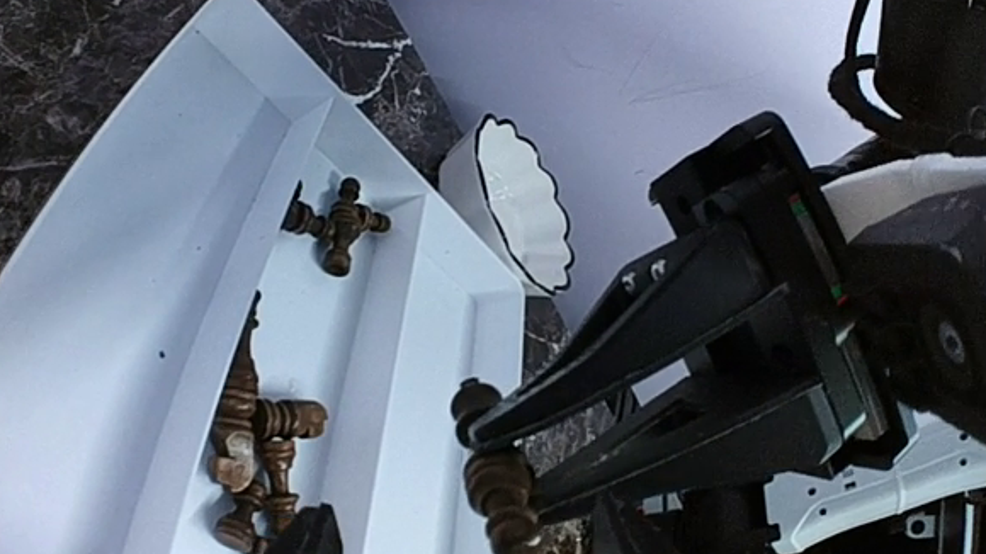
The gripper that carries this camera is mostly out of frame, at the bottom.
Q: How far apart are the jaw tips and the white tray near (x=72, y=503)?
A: 13.8 cm
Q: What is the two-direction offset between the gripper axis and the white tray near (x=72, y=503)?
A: left: 12.3 cm, down: 5.3 cm
